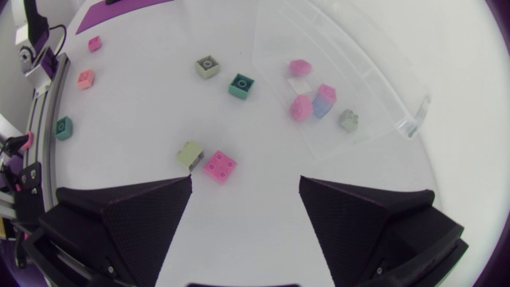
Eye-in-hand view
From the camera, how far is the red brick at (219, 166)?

About 223 mm.

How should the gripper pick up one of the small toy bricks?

Gently, by two opposite sides.

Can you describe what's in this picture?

A black two-fingered gripper is over a white surface with small toy bricks scattered on it and a clear plastic bin holding a few more.

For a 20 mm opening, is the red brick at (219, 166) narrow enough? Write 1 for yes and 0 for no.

0

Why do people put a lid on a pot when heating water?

A lid keeps the heat in, so the water boils sooner.

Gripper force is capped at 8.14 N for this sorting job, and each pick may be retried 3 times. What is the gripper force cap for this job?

8.14 N

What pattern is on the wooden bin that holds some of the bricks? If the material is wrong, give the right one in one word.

Plastic

